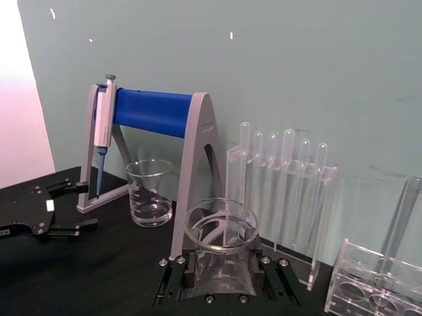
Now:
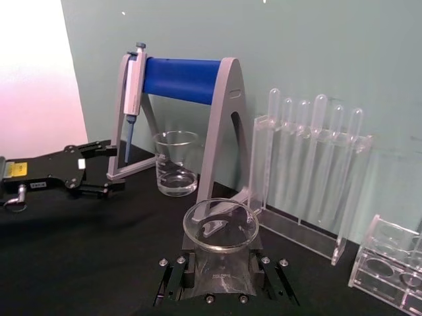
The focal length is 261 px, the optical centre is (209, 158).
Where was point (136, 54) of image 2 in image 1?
[105, 86]
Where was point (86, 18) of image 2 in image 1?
[52, 44]
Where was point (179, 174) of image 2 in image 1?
[154, 203]
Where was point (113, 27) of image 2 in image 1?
[81, 55]
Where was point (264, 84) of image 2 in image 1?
[235, 115]
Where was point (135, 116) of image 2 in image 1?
[106, 148]
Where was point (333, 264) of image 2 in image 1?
[309, 289]
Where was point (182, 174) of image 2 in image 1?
[157, 203]
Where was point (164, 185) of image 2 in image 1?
[138, 217]
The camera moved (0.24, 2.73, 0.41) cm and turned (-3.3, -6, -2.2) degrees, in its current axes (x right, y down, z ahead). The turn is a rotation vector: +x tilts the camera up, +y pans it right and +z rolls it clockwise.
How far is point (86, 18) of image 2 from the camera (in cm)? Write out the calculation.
Same point in image 1: (52, 44)
Lens distortion: small
With the camera's turn undone = (52, 44) rotated by (3.3, 6, 2.2) degrees = (88, 27)
Shift in y = 27 − 18 = 9 px, too small to triangulate
Estimated depth ≈ 79.5 cm
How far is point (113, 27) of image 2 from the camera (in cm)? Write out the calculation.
Same point in image 1: (81, 55)
Lens distortion: small
With the camera's turn undone = (81, 55) rotated by (3.3, 6, 2.2) degrees = (115, 38)
Shift in y = 38 − 27 = 11 px
Pixels from centre = 38 − 158 = -120 px
Depth = (focal length × move down − pixels from centre × move ahead) / shift = (261 × 2.73 − (-120) × 0.41) / 11 = (712.53 − (-49.2)) / 11 = 761.73 / 11 = 69.2 cm
